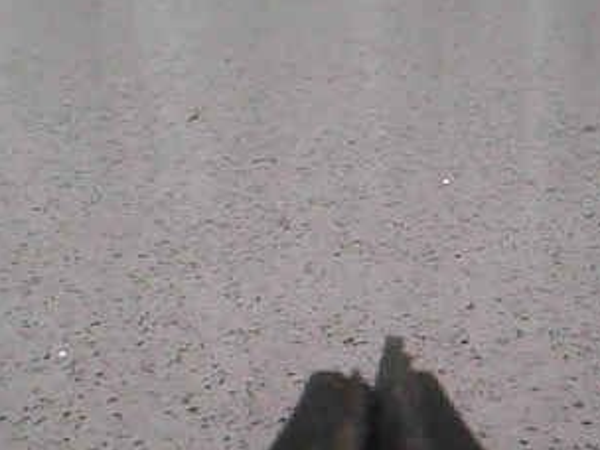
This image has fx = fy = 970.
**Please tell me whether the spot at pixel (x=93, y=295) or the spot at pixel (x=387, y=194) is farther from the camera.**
The spot at pixel (x=387, y=194).

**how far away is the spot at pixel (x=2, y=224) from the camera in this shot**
36.1 cm.

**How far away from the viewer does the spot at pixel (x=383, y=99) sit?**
46.8 cm.

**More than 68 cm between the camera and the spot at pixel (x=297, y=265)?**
No.

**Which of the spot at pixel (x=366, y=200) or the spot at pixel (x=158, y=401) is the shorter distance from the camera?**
The spot at pixel (x=158, y=401).

